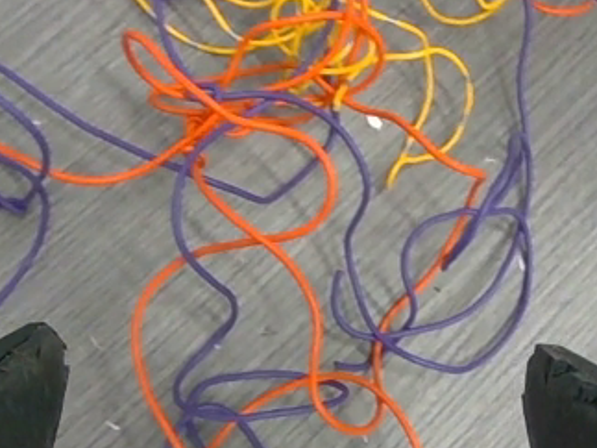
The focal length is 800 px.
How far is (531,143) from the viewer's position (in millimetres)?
247

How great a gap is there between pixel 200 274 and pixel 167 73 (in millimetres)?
59

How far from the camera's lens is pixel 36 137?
22.2 cm

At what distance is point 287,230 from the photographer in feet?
0.755

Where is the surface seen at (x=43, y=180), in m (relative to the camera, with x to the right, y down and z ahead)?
(-0.070, -0.012, 0.221)

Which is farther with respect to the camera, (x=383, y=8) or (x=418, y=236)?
(x=383, y=8)

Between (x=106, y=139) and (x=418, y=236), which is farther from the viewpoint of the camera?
(x=418, y=236)

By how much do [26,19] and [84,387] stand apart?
0.340 feet

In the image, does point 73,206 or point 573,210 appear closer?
point 73,206

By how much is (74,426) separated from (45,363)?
8.2 centimetres

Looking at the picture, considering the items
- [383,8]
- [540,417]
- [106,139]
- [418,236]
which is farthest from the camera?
[383,8]

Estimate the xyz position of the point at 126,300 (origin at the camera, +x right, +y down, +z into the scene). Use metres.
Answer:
(-0.047, 0.021, 0.219)

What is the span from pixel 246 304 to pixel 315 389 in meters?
0.030

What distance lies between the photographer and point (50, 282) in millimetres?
217

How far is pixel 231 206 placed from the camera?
8.99 inches

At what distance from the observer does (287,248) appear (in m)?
0.229

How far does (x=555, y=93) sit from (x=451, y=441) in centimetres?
11.2

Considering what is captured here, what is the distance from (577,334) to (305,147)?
0.100 meters

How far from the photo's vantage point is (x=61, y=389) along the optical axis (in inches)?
5.86

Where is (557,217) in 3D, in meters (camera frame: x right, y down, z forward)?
(0.080, -0.002, 0.245)

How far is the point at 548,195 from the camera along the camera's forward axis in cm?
24.5

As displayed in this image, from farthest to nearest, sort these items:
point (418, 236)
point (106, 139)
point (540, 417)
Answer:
point (418, 236), point (106, 139), point (540, 417)

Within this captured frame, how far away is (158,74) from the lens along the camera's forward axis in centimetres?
23.1
